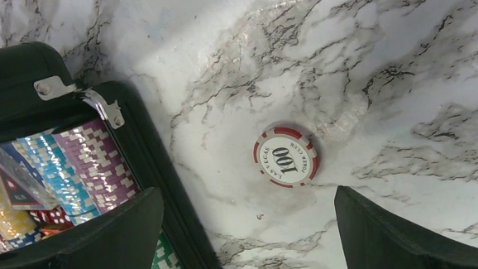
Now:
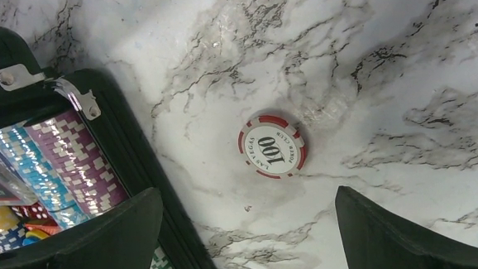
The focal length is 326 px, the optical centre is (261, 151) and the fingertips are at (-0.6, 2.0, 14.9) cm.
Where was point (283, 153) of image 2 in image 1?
[296, 163]
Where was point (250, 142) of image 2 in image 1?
[265, 152]
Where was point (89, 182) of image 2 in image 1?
[110, 188]
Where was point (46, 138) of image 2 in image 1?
[73, 145]
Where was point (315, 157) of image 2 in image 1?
[327, 167]
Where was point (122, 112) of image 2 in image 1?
[144, 122]
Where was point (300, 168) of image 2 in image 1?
[312, 178]
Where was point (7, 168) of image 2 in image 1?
[30, 173]
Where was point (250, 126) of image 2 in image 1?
[265, 137]
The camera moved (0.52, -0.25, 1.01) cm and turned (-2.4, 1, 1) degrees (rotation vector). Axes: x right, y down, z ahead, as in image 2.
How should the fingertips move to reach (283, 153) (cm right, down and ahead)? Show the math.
In image 1: (296, 163)
Lens distortion: small
Without the rotation = (296, 163) rotated by (2.4, -1, -1) degrees = (290, 149)
Parallax in x = 290 - 283 = 7 px, too small to triangulate
Estimated depth: about 18.3 cm
Right of the camera = (x - centre x) * depth / focal length = (283 - 261) * 18.3 / 326 = 1.2 cm
Down from the camera = (y - centre y) * depth / focal length = (153 - 151) * 18.3 / 326 = 0.1 cm
From the fingertips = (right, down, depth) - fingertips = (1.2, 0.1, 18.3) - (-0.6, 2.0, 14.9) = (1.8, -1.9, 3.4) cm
Between the fingers? no
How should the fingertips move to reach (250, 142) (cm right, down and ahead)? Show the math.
In image 1: (265, 152)
Lens distortion: small
Without the rotation = (265, 152) rotated by (2.4, -1, -1) degrees = (259, 138)
Parallax in x = 259 - 250 = 9 px, too small to triangulate
Estimated depth: about 18.7 cm
Right of the camera = (x - centre x) * depth / focal length = (250 - 261) * 18.7 / 326 = -0.6 cm
Down from the camera = (y - centre y) * depth / focal length = (142 - 151) * 18.7 / 326 = -0.5 cm
From the fingertips = (right, down, depth) - fingertips = (-0.6, -0.5, 18.7) - (-0.6, 2.0, 14.9) = (0.0, -2.5, 3.8) cm
Between the fingers? no
